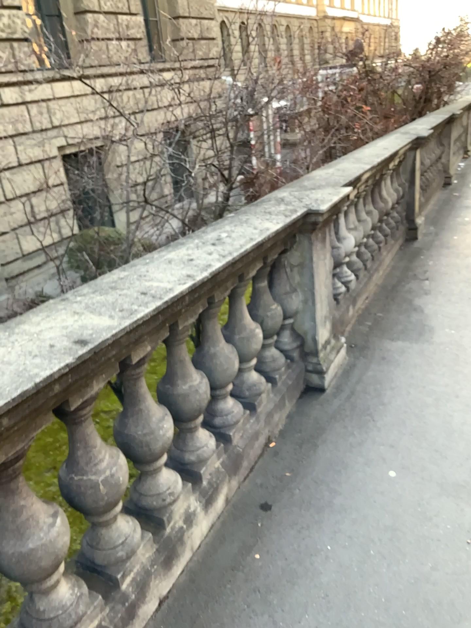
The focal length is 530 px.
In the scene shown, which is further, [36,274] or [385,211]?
[385,211]

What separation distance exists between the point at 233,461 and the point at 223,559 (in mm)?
414

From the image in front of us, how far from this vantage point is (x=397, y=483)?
2.21 m

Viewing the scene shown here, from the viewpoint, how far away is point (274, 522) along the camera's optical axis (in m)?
2.06

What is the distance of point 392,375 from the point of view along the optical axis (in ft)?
9.90

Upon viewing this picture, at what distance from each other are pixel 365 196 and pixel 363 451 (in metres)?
2.42

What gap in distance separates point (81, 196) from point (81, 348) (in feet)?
6.02

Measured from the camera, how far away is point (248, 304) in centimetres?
244

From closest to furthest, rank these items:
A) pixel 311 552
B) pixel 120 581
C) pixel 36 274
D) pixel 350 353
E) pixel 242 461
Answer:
1. pixel 120 581
2. pixel 311 552
3. pixel 242 461
4. pixel 36 274
5. pixel 350 353

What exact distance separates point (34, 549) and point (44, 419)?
1.19 ft

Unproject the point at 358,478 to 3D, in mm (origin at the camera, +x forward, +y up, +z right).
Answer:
(2254, -734, 530)

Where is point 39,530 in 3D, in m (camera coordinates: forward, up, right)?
(1.31, -0.56, -0.49)

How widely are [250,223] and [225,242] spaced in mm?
302

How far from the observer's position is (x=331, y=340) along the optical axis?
3033 millimetres

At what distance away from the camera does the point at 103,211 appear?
2951 millimetres

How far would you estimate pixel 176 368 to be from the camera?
6.22 ft

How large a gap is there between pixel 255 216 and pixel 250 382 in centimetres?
77

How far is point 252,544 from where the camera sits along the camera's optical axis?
6.45 feet

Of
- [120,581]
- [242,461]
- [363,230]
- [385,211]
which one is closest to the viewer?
[120,581]

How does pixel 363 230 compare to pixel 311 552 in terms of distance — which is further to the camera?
pixel 363 230

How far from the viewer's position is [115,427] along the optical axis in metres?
1.73

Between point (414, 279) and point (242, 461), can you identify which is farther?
point (414, 279)

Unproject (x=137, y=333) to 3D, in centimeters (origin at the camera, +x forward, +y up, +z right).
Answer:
(143, -7, -26)
